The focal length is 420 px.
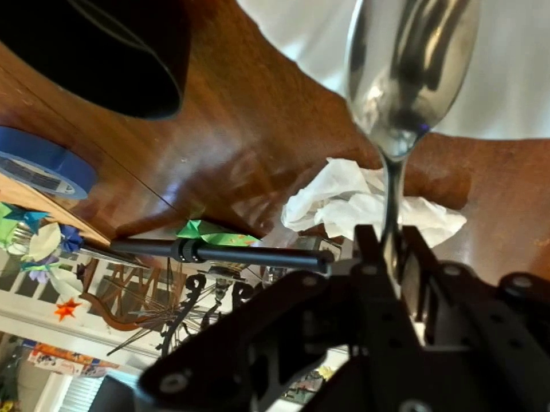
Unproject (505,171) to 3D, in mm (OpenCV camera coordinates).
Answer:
(144, -22, 253)

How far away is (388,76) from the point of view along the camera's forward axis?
0.140 meters

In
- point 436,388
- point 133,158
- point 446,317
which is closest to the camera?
point 436,388

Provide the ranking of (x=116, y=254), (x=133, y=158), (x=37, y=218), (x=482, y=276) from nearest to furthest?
(x=133, y=158) → (x=482, y=276) → (x=37, y=218) → (x=116, y=254)

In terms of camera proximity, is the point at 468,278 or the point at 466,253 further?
the point at 466,253

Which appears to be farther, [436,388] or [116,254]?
[116,254]

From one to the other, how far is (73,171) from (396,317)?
1.394 feet

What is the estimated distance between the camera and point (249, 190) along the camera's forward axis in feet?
1.341

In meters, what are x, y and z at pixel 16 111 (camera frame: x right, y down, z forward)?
(-0.223, -0.082, 0.383)

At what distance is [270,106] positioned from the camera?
26.5cm

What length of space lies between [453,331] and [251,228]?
0.423 m

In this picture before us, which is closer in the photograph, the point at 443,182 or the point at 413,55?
the point at 413,55

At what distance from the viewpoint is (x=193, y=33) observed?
0.222 meters

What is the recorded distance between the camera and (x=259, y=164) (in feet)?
1.143

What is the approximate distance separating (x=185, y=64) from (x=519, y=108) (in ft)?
0.528

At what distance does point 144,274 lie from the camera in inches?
71.08

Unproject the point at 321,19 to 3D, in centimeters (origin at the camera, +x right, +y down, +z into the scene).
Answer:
(1.9, -7.8, 17.5)

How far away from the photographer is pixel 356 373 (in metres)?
0.086

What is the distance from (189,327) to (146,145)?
36.5 centimetres

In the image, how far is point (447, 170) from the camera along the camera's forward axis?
0.273 metres

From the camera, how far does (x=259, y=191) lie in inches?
15.95

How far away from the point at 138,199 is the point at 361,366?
1.627ft

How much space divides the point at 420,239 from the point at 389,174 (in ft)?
0.088
